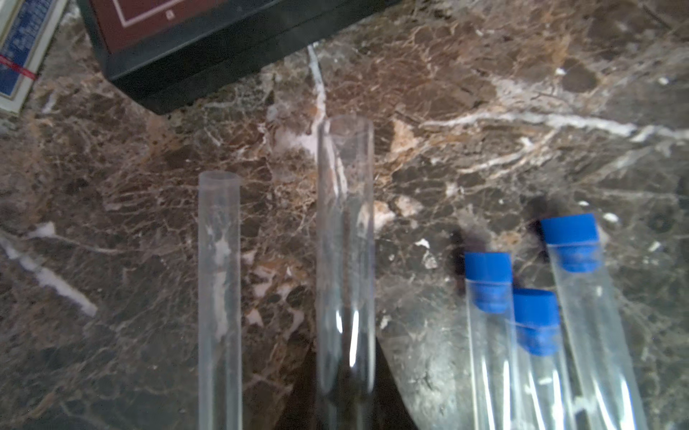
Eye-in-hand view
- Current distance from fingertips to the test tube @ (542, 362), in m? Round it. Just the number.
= 0.08
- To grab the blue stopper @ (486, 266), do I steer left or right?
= right
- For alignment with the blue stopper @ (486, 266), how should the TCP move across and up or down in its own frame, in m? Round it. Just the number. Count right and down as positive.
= (0.05, -0.03)
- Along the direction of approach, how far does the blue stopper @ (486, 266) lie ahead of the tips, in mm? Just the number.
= 8
